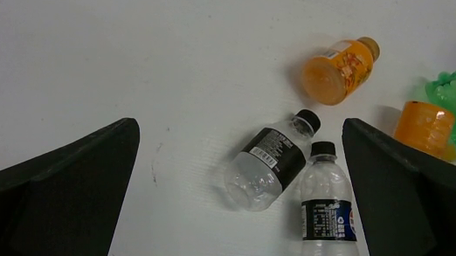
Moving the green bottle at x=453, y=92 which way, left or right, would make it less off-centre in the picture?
Left
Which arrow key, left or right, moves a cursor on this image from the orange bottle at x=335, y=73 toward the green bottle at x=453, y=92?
Right
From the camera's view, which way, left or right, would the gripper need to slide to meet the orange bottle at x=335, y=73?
Right
